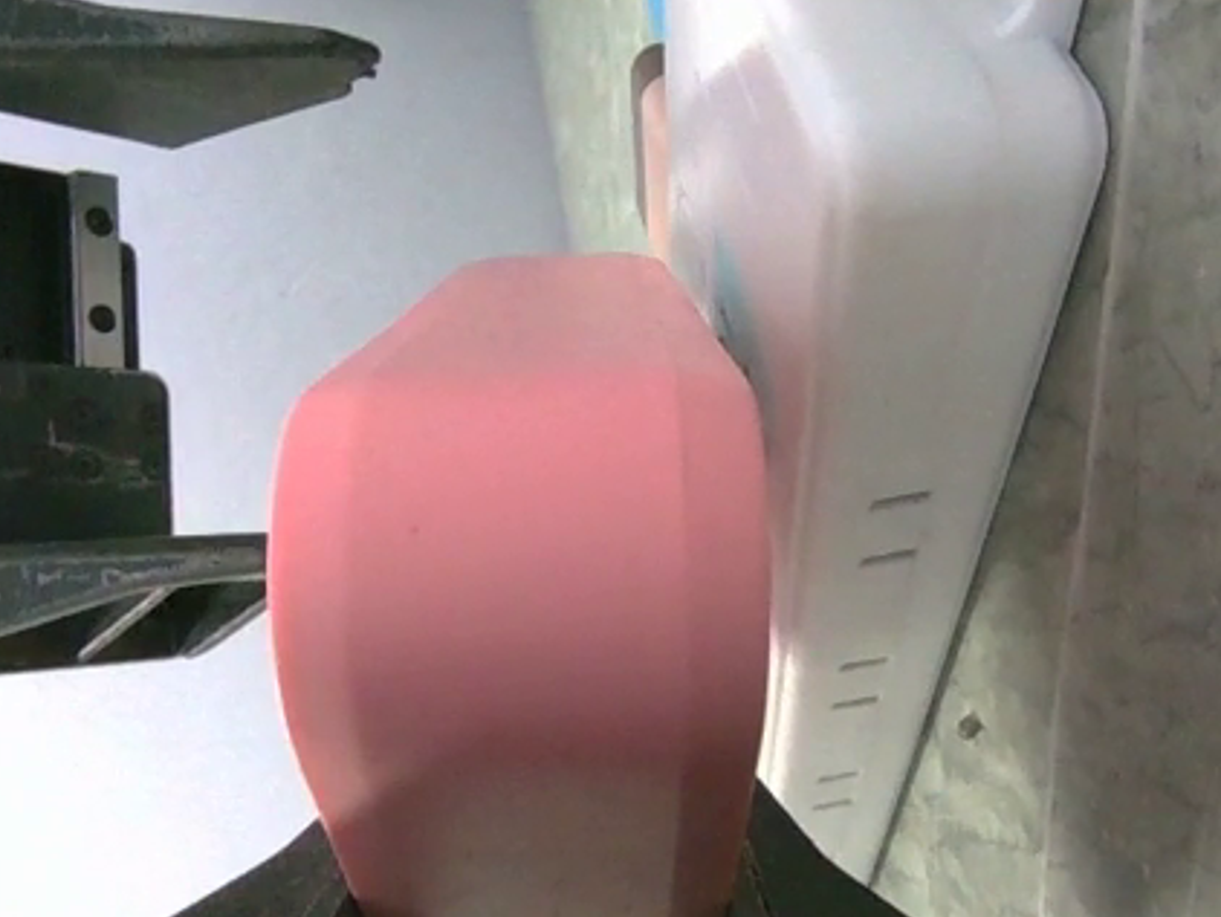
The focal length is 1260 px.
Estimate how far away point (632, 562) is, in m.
0.082
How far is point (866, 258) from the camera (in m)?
0.134
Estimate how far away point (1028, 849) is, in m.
0.190
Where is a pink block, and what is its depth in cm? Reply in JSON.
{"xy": [522, 556], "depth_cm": 8.2}
